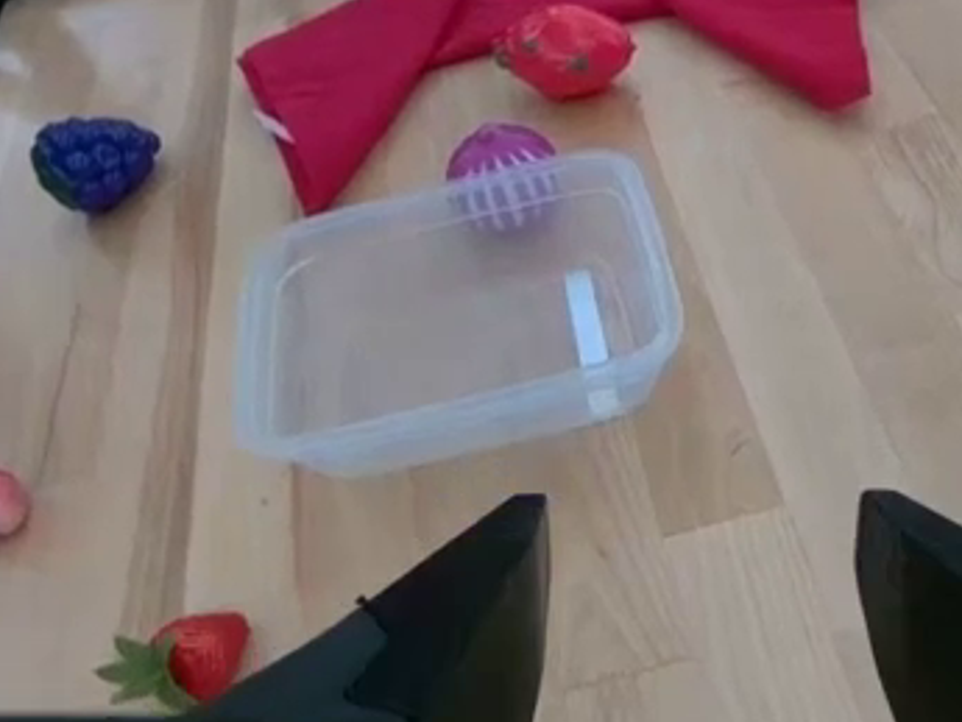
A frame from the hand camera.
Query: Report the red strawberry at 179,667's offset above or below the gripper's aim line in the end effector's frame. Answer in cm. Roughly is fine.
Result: Go 15cm down.
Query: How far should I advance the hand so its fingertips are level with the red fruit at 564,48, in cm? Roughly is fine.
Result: Estimated 40cm.
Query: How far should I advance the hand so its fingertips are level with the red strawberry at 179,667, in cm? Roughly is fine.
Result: Estimated 16cm.
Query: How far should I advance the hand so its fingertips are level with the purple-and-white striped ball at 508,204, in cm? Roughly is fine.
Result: Estimated 31cm.
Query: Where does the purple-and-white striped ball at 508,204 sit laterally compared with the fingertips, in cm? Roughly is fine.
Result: It's 6cm to the left.
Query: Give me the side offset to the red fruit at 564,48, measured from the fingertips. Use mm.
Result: 38mm to the left or so.
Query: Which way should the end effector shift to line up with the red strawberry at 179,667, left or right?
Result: Easy: left.
